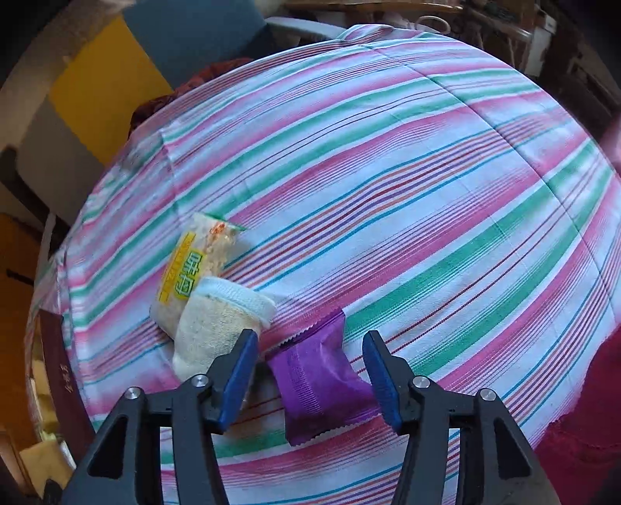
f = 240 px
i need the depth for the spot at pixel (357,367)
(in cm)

13.0

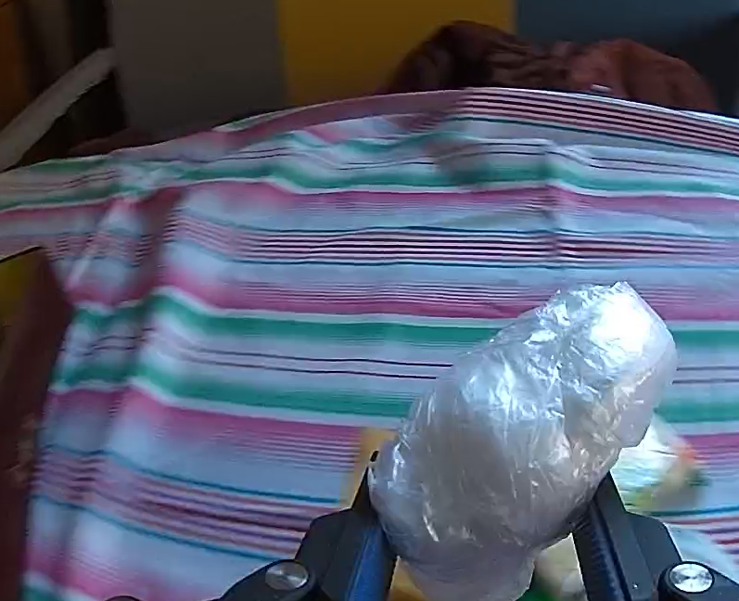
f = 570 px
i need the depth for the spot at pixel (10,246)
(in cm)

45.9

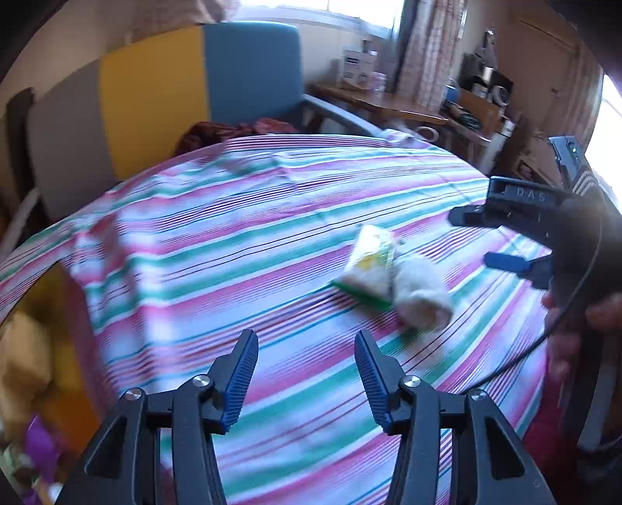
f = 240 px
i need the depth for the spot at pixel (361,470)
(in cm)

12.8

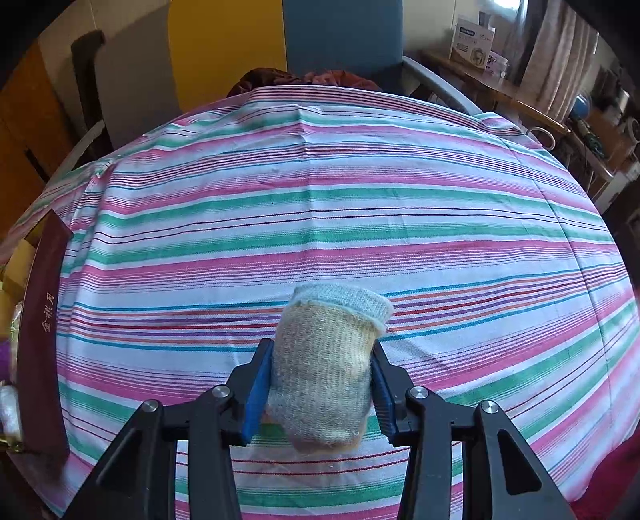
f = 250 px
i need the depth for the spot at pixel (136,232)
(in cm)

19.1

